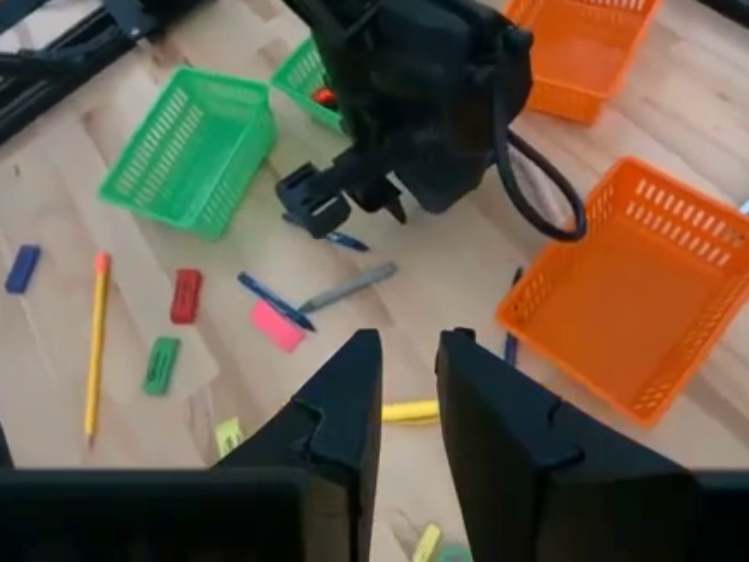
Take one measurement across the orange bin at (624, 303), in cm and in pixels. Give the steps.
Physical span ≈ 14.7 cm
Edge pixels: (572, 374), (700, 195)
Span in the image = √((700 − 572)² + (374 − 195)²) = 220 px
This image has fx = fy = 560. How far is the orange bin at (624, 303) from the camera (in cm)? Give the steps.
Depth = focal length × physical span / span in the image = 560 × 14.7 / 220 = 37.4 cm
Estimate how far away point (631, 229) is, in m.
0.42
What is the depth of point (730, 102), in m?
0.45
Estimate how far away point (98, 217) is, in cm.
56.6
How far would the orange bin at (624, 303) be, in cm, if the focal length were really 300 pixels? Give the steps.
Depth = focal length × physical span / span in the image = 300 × 14.7 / 220 = 20.0 cm
